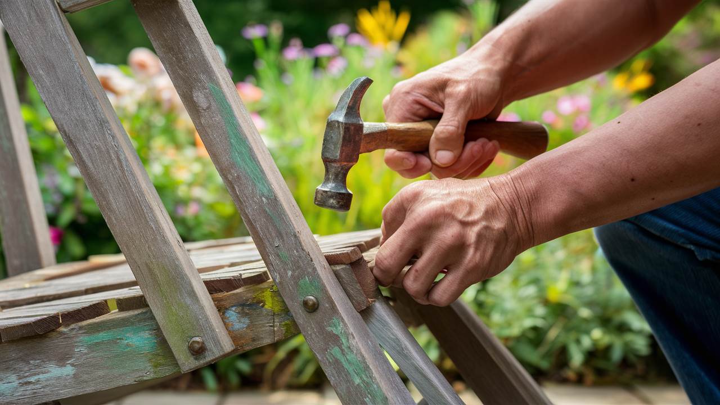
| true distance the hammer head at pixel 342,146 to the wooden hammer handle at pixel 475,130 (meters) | 0.20 |
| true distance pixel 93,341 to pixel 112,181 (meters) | 0.12 |
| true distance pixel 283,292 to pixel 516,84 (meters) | 0.38 |
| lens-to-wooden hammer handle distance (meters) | 0.94 |
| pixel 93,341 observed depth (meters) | 0.73 |
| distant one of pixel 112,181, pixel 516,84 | pixel 516,84 |
